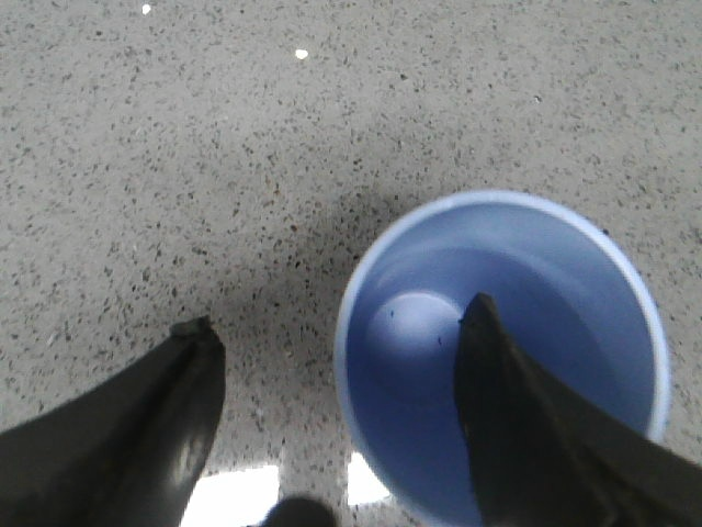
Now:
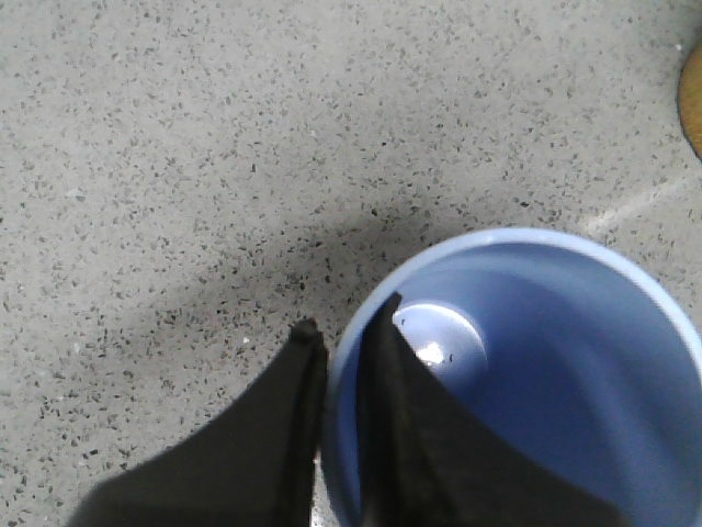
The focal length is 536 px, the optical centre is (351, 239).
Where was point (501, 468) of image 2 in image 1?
on the gripper
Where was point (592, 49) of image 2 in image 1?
out of view
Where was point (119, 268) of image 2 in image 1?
[555, 167]
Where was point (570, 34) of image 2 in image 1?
out of view
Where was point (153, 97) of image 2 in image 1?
[617, 41]
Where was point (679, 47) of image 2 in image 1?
out of view
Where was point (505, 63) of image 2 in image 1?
out of view
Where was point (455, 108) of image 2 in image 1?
out of view
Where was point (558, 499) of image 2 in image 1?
on the gripper
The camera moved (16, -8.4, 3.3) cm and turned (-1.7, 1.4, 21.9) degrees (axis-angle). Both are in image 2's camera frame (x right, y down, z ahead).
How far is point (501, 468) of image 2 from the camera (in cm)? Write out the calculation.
Match in image 1: it moves with the camera, so can't triangulate
Depth ≈ 6.9 cm
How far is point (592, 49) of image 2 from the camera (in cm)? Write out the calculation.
Match in image 1: out of view, so can't triangulate
Depth ≈ 23.2 cm
